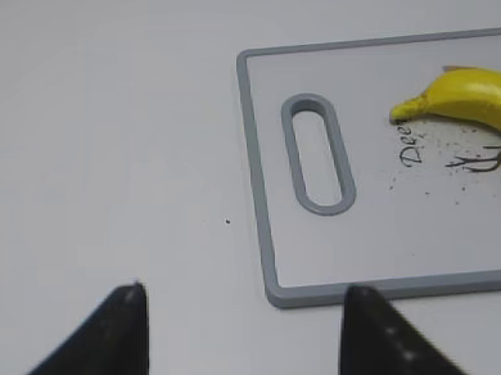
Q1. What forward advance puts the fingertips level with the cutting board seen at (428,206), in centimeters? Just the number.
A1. 27.0

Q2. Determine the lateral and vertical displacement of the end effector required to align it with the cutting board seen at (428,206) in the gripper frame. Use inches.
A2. 4.8 to the right, then 3.7 down

